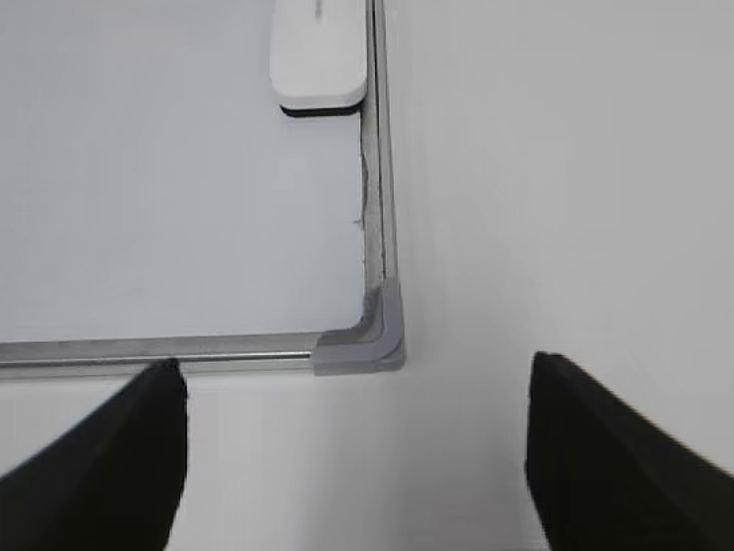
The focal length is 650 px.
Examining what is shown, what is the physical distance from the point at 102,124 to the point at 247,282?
0.524ft

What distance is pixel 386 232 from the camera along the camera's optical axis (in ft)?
1.212

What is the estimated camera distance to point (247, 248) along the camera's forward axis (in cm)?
36.8

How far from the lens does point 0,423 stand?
33.1 cm

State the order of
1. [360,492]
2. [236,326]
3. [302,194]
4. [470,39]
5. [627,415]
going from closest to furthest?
[627,415] → [360,492] → [236,326] → [302,194] → [470,39]

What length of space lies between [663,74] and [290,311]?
0.289m

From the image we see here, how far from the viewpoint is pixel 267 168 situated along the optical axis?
1.297 ft

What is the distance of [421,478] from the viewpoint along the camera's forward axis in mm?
310

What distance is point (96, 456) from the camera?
0.086 m

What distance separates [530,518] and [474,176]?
0.194 m

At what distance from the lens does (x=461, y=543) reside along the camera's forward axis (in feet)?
0.969

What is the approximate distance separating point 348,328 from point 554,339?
0.349 ft

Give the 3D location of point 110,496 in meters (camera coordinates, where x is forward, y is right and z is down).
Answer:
(0.088, -0.034, 0.029)

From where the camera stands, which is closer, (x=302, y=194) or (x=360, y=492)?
(x=360, y=492)

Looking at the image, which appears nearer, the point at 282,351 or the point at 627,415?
the point at 627,415

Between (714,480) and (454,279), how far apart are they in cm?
28.3

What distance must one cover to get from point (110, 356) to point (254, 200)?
0.118 metres

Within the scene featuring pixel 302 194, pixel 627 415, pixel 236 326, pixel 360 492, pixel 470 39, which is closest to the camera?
pixel 627 415

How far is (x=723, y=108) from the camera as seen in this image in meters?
0.412

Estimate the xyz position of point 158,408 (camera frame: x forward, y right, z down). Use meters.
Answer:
(0.104, -0.033, 0.021)

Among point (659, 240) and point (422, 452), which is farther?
point (659, 240)

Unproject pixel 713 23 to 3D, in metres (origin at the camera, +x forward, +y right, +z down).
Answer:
(0.449, 0.236, -0.172)

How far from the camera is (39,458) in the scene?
87mm
